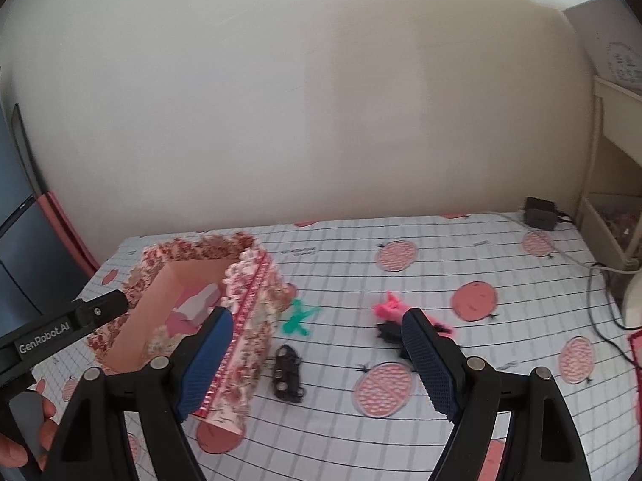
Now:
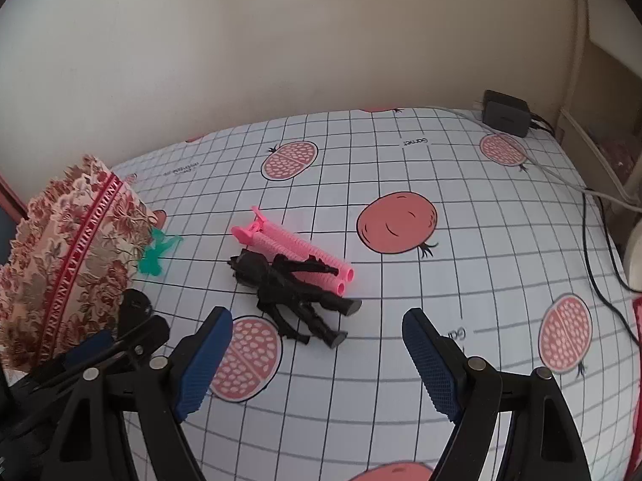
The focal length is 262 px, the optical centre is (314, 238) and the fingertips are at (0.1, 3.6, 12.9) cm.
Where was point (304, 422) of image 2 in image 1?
[430, 422]
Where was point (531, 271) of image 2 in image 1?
[553, 326]
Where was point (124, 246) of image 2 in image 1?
[271, 310]
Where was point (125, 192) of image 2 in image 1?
[273, 267]
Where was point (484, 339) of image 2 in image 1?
[526, 366]
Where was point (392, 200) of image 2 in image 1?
[470, 287]
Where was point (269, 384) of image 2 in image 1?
[407, 403]
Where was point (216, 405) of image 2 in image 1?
[366, 422]
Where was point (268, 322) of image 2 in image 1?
[403, 365]
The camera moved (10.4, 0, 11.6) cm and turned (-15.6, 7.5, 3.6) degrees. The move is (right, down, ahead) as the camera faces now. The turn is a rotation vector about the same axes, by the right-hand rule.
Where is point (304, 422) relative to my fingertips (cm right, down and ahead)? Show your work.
In image 1: (430, 422)
Lens distortion: too large to triangulate
Depth by eye ≈ 13.9 cm
Right of the camera ≈ -0.6 cm
Down from the camera ≈ 11.9 cm
From the fingertips = (right, down, depth) − fingertips = (-0.6, 11.9, 13.9) − (0.1, 3.6, 12.9) = (-0.7, 8.3, 1.0) cm
Between the fingers? no
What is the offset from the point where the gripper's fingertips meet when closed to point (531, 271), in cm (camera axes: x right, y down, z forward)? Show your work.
In image 1: (553, 326)
Lens distortion: too large to triangulate
Depth by eye ≈ 15.6 cm
Right of the camera ≈ 17.6 cm
Down from the camera ≈ 2.7 cm
From the fingertips = (right, down, depth) − fingertips = (17.6, 2.7, 15.6) − (0.1, 3.6, 12.9) = (17.5, -0.9, 2.7) cm
Between the fingers? no
